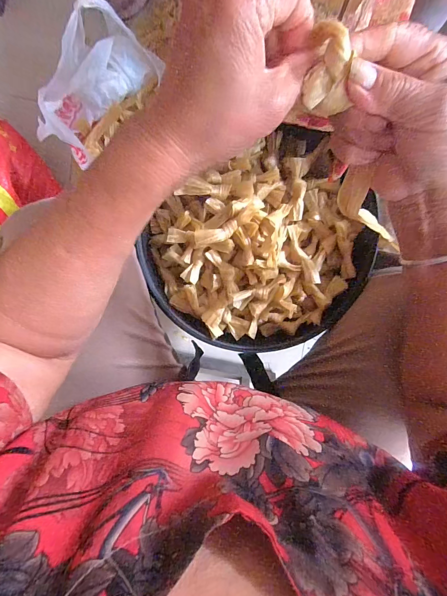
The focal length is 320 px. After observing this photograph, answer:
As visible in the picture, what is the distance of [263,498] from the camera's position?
200 millimetres

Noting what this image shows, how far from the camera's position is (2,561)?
13.3 cm

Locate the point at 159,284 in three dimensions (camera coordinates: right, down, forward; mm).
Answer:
(-89, -19, 443)

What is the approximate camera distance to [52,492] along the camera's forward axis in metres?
0.166

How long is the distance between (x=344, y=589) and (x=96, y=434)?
6.28 inches

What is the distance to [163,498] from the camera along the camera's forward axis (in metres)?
0.182

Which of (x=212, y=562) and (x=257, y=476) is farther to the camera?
(x=257, y=476)

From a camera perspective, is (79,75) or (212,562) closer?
(212,562)

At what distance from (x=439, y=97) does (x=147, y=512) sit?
26.9cm

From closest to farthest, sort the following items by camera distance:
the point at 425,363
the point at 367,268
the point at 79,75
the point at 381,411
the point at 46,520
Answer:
the point at 46,520 < the point at 425,363 < the point at 381,411 < the point at 367,268 < the point at 79,75

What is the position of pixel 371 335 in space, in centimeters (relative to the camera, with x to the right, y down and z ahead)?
(16.2, 4.1, 34.6)

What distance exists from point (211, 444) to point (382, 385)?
20.5 cm

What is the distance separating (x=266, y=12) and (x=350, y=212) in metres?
0.152

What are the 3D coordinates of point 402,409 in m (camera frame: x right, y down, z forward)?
(0.178, 0.111, 0.315)

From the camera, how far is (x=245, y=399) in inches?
10.26

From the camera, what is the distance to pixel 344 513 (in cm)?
18.2

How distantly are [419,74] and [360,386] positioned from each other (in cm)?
28.8

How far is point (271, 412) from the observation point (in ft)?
0.814

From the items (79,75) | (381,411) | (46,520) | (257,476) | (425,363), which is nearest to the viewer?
(46,520)

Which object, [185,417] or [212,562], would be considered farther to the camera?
[185,417]

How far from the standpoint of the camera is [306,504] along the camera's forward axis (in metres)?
0.186

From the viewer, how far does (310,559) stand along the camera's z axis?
6.41 inches

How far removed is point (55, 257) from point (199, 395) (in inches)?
5.69
